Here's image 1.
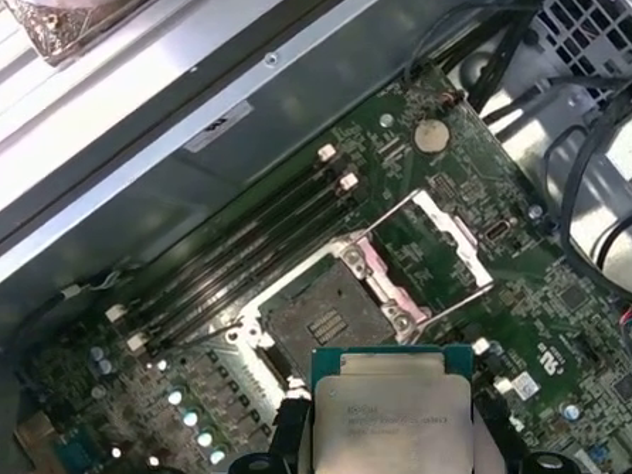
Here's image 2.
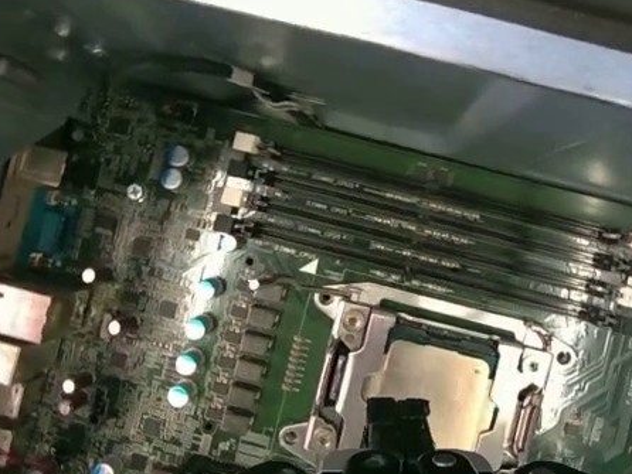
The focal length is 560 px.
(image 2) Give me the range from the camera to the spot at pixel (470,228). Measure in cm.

21 centimeters

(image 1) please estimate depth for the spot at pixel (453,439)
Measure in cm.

15 centimeters

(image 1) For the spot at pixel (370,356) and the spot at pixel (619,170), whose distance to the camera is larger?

The spot at pixel (619,170)

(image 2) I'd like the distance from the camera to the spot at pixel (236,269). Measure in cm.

22 centimeters

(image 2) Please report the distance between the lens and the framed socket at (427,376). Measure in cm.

21 centimeters

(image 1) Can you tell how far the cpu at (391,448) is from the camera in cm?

15 centimeters

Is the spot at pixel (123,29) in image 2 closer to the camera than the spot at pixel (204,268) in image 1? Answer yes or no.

Yes

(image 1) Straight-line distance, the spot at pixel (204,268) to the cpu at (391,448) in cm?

20 centimeters

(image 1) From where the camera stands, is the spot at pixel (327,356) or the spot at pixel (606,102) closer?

The spot at pixel (327,356)

